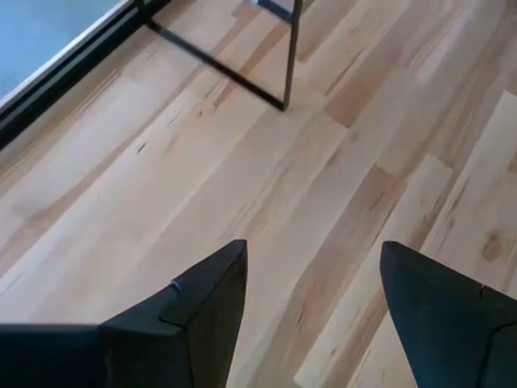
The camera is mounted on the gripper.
Which way is the thin black shelf post seen at x=292, y=55 from the fingertips, left or right, and how far? Use a full sentence.
Answer: The side-to-side move that centers the gripper on the thin black shelf post seen at x=292, y=55 is 0.3 inches to the left.
Give the along-axis distance from the fingertip plane to the thin black shelf post seen at x=292, y=55. Use a full sentence.
Answer: To be level with the thin black shelf post seen at x=292, y=55, the gripper must still advance 9.5 inches.
How much should the hand move up or down, in its own frame, to line up with the thin black shelf post seen at x=292, y=55? Use a full sentence.
Answer: Aligning the fingers with the thin black shelf post seen at x=292, y=55, as seen in the wrist camera, takes a vertical move of 2.7 inches up.
